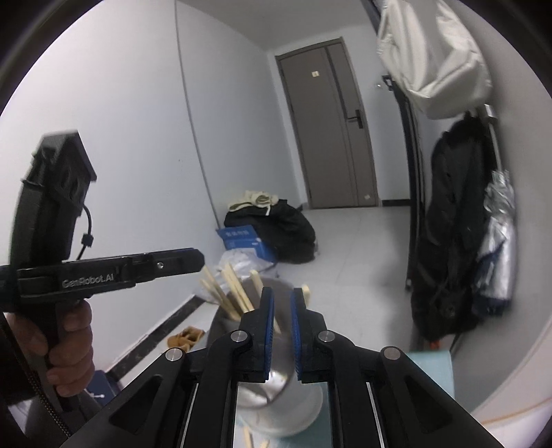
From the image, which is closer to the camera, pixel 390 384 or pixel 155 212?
pixel 390 384

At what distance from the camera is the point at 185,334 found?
849 mm

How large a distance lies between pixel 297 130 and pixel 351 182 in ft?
2.830

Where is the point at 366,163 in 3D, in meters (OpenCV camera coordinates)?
(0.912, -0.819, 2.073)

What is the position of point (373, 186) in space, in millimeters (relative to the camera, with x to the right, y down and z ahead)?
(1014, -584, 2146)

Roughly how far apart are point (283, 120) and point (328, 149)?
62.6 cm

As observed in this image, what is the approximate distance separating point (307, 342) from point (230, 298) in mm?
164

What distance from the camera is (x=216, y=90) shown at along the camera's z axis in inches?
50.14

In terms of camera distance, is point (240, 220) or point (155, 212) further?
point (240, 220)

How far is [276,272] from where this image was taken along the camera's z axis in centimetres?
129.3

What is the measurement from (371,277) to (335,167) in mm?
1548

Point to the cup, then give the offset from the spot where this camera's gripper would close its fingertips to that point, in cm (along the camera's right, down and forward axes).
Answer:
(279, 407), offset (-0.3, 11.3, 1.7)

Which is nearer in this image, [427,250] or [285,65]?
[427,250]

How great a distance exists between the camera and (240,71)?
1.492m

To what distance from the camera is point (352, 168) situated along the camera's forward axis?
217.3 cm

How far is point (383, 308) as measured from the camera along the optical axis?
2.840 feet

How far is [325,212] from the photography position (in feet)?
7.822

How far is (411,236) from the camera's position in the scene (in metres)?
0.811
